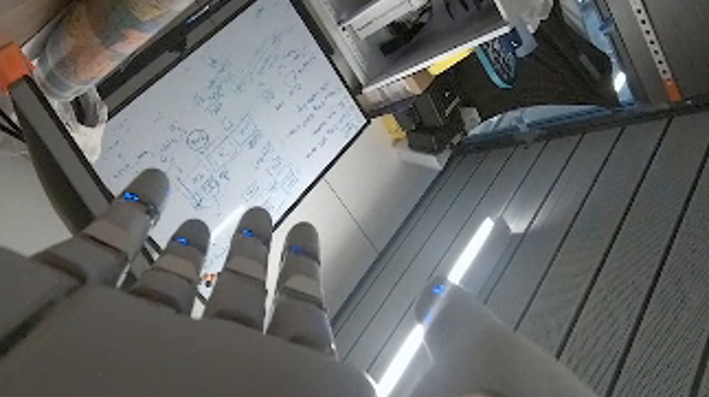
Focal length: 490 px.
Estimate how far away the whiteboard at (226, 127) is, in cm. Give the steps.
True size ≈ 72.4 cm
Edges: (176, 66), (290, 205)
Size in pixels = √((290 − 176)² + (205 − 66)²) = 180 px
Distance = focal length × true size ÷ size in pixels = 490 × 72.4 ÷ 180 = 197.1 cm
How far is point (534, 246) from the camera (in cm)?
206.1
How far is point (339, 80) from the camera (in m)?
2.327
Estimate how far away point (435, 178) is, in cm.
294.5
